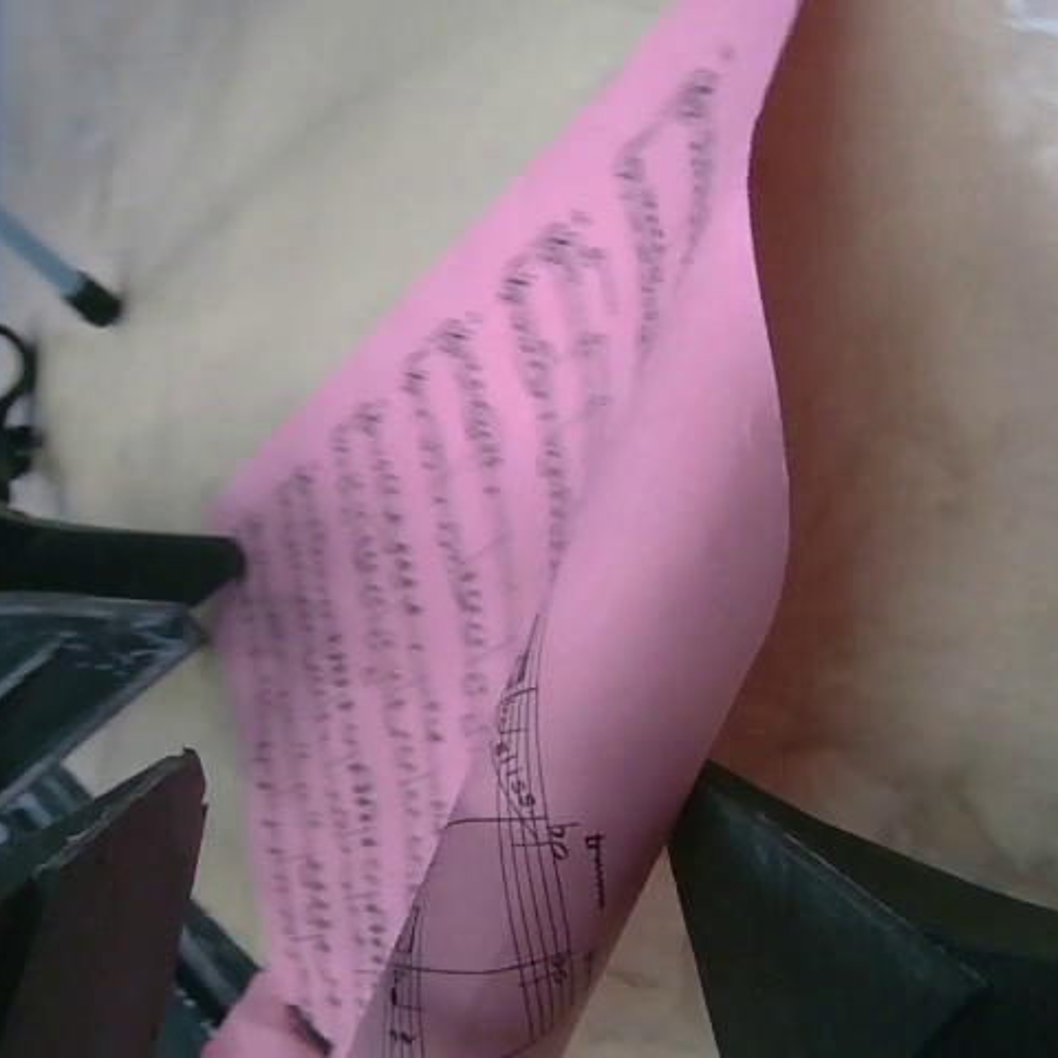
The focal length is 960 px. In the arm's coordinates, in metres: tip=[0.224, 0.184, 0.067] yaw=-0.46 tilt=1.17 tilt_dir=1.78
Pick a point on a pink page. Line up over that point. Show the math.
Pink page: at (503, 516)
Going straight down, the gripper lands at: (680, 745)
Error right in the picture ≈ -0.050 m
Error up in the picture ≈ 0.047 m
Picture right, in the arm's axes = (cos(yaw), sin(yaw)) = (cos(-0.46), sin(-0.46)) = (0.896, -0.444)
Picture up, in the arm's axes = (-sin(yaw), cos(yaw)) = (0.444, 0.896)
Move = error right × picture right + error up × picture up = -0.050 × (0.896, -0.444) + 0.047 × (0.444, 0.896) = (-0.024, 0.064) m
Target = tip + move = (0.224, 0.184) + (-0.024, 0.064) = (0.200, 0.248) m
Length of the move = √((-0.024)² + 0.064²) = 0.068 m
Already lined up (within 0.02 m)? 0.068 ≥ 0.02, so no
